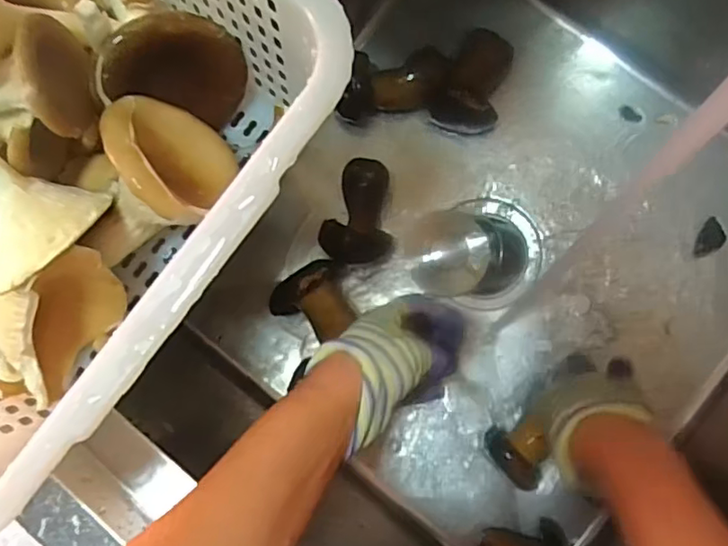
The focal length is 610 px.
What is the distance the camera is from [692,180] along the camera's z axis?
0.58m

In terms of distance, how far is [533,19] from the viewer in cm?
59.5

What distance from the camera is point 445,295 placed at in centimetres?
61.0

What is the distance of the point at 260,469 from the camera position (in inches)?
12.43

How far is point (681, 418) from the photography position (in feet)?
1.86

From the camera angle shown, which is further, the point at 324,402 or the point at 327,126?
the point at 327,126

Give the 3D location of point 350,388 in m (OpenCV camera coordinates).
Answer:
(-0.008, 0.068, 0.358)

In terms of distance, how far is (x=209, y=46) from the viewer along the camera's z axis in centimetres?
32.5

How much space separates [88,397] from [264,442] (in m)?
0.10

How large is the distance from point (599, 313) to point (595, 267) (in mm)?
46

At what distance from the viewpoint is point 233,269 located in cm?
62.2

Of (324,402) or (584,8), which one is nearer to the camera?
(324,402)

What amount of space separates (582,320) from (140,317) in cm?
45.7

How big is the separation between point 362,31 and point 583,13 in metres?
0.22

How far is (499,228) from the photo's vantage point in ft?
1.98

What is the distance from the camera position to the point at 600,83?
23.47 inches

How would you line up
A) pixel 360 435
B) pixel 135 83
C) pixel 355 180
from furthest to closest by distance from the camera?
pixel 355 180
pixel 360 435
pixel 135 83

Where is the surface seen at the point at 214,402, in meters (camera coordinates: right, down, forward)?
(-0.150, 0.130, 0.607)

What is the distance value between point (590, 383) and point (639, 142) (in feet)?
0.81

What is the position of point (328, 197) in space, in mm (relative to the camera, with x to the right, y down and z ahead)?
(-37, -80, 641)

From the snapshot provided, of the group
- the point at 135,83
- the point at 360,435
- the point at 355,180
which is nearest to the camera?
the point at 135,83

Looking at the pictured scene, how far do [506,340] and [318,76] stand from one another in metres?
0.40

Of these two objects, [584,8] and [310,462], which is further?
[584,8]
